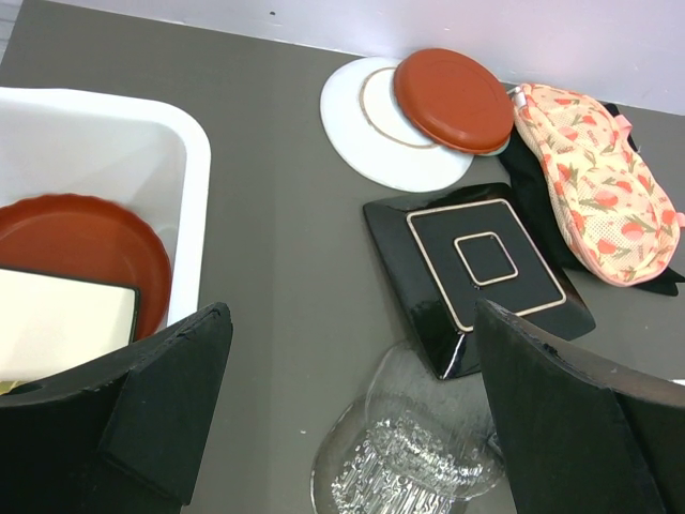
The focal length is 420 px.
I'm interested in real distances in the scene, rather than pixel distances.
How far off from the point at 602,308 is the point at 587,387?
1.685ft

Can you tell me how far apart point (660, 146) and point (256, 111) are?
639 mm

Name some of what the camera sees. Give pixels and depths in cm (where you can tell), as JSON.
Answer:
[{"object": "red fluted plate", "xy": [86, 241], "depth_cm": 37.0}, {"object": "clear glass plate", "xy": [428, 450]}, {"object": "black square plate", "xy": [482, 268], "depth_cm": 44.4}, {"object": "cream square plate", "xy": [59, 321], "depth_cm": 31.6}, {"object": "white plastic bin", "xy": [193, 161], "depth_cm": 28.6}, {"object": "white plate", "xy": [364, 129], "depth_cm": 49.6}]

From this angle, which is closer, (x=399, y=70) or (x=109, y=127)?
(x=109, y=127)

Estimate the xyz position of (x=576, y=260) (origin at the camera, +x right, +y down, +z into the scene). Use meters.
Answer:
(0.274, 0.004, 0.499)

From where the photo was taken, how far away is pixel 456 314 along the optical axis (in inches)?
16.12

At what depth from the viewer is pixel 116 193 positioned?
0.367m

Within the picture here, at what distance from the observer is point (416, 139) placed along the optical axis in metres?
0.505

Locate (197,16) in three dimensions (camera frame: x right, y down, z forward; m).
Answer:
(-0.185, -0.296, 0.508)

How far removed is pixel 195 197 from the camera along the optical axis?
27.6 cm

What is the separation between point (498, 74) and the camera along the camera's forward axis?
61.7cm

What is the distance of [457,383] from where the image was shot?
427 millimetres

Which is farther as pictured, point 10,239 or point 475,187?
point 475,187

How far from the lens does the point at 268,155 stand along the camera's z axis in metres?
0.473

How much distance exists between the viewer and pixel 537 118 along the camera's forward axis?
21.20 inches

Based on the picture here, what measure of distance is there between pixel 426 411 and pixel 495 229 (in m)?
0.215

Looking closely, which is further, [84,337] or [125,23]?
[125,23]

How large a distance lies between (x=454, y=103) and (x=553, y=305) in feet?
0.883
